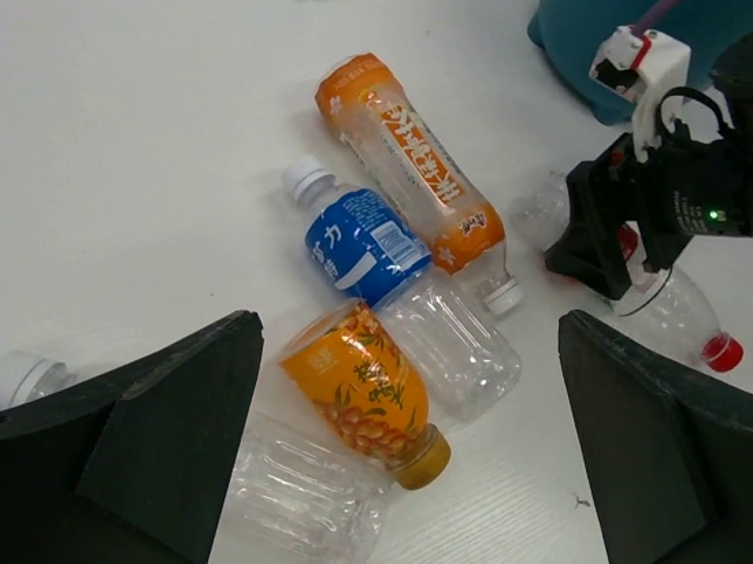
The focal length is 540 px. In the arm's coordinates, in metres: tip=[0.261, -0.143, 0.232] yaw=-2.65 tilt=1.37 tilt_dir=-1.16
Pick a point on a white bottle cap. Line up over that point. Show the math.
White bottle cap: at (19, 378)
Where the gripper would land: (296, 429)
Gap right in the picture ≈ -0.142 m
Gap up in the picture ≈ 0.011 m
Picture right, in the arm's axes = (cos(yaw), sin(yaw)) = (cos(-2.65), sin(-2.65)) = (-0.882, -0.472)
Picture up, in the arm's axes = (-sin(yaw), cos(yaw)) = (0.472, -0.882)
Move = gap right × picture right + gap up × picture up = -0.142 × (-0.882, -0.472) + 0.011 × (0.472, -0.882) = (0.130, 0.057) m
Goal = tip + move = (0.261, -0.143) + (0.130, 0.057) = (0.391, -0.086) m
Length of the move = √(0.130² + 0.057²) = 0.142 m
Already lined up (within 0.02 m)? 0.142 ≥ 0.02, so no
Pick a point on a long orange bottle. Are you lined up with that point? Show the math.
Long orange bottle: at (407, 170)
Where the gripper would land: (296, 429)
Gap right in the picture ≈ 0.052 m
Gap up in the picture ≈ 0.174 m
Picture right, in the arm's axes = (cos(yaw), sin(yaw)) = (cos(-2.65), sin(-2.65)) = (-0.882, -0.472)
Picture up, in the arm's axes = (-sin(yaw), cos(yaw)) = (0.472, -0.882)
Move = gap right × picture right + gap up × picture up = 0.052 × (-0.882, -0.472) + 0.174 × (0.472, -0.882) = (0.036, -0.178) m
Goal = tip + move = (0.261, -0.143) + (0.036, -0.178) = (0.297, -0.321) m
Length of the move = √(0.036² + (-0.178)²) = 0.182 m
Lined up (within 0.02 m)? 0.182 ≥ 0.02, so no
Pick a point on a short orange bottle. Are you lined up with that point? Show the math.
Short orange bottle: at (362, 389)
Where the gripper would land: (296, 429)
Gap right in the picture ≈ 0.027 m
Gap up in the picture ≈ 0.016 m
Picture right, in the arm's axes = (cos(yaw), sin(yaw)) = (cos(-2.65), sin(-2.65)) = (-0.882, -0.472)
Picture up, in the arm's axes = (-sin(yaw), cos(yaw)) = (0.472, -0.882)
Move = gap right × picture right + gap up × picture up = 0.027 × (-0.882, -0.472) + 0.016 × (0.472, -0.882) = (-0.016, -0.027) m
Goal = tip + move = (0.261, -0.143) + (-0.016, -0.027) = (0.245, -0.170) m
Length of the move = √((-0.016)² + (-0.027)²) = 0.031 m
Lined up (within 0.02 m)? 0.031 ≥ 0.02, so no
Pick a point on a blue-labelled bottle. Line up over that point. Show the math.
Blue-labelled bottle: at (356, 242)
Where the gripper would land: (296, 429)
Gap right in the picture ≈ 0.019 m
Gap up in the picture ≈ 0.109 m
Picture right, in the arm's axes = (cos(yaw), sin(yaw)) = (cos(-2.65), sin(-2.65)) = (-0.882, -0.472)
Picture up, in the arm's axes = (-sin(yaw), cos(yaw)) = (0.472, -0.882)
Move = gap right × picture right + gap up × picture up = 0.019 × (-0.882, -0.472) + 0.109 × (0.472, -0.882) = (0.035, -0.105) m
Goal = tip + move = (0.261, -0.143) + (0.035, -0.105) = (0.296, -0.248) m
Length of the move = √(0.035² + (-0.105)²) = 0.111 m
Already lined up (within 0.02 m)? 0.111 ≥ 0.02, so no
